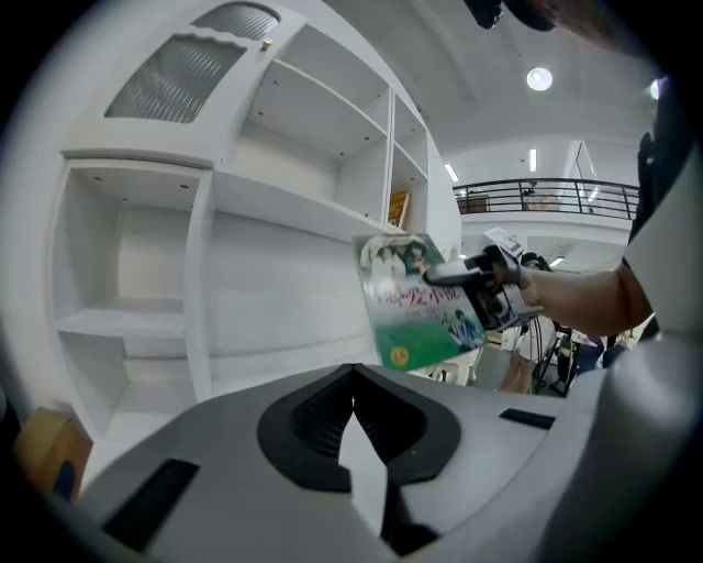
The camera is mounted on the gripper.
<question>Find the real distance, not the image one, between pixel column 473, row 192 and pixel column 367, row 276.
a) 338.7 cm
b) 502.0 cm</question>
<answer>b</answer>
<question>Find the real distance, not the image one, between pixel column 248, row 311 and pixel column 404, row 228.
a) 68.9 cm
b) 122.7 cm</question>
<answer>a</answer>
<question>Find the real distance, not the image one, between pixel column 321, row 282 and pixel column 296, row 257.
a) 13.5 cm
b) 7.4 cm</question>
<answer>a</answer>
<question>depth from camera for pixel column 473, row 192
a) 338.4 cm
b) 1547.2 cm
c) 723.5 cm
d) 158.2 cm</question>
<answer>a</answer>
<question>Of pixel column 404, row 228 and pixel column 296, row 257, which sits deeper in the scene?
a) pixel column 296, row 257
b) pixel column 404, row 228</question>
<answer>b</answer>
<question>From where this photo was taken, how far away is pixel column 367, row 276?
a) 23.5 cm
b) 39.5 cm</question>
<answer>a</answer>
<question>Find the distance between pixel column 249, row 354 and the camera.
a) 46.7 cm
b) 32.0 cm</question>
<answer>a</answer>
